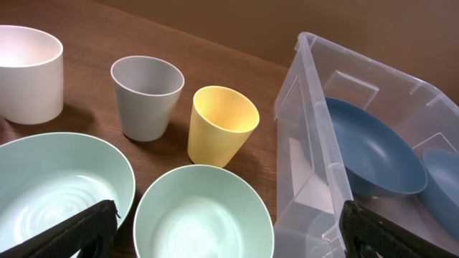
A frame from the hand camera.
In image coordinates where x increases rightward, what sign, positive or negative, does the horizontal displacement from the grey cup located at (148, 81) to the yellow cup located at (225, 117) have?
Positive

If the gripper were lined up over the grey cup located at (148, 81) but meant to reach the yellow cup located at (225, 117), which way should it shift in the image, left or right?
Right

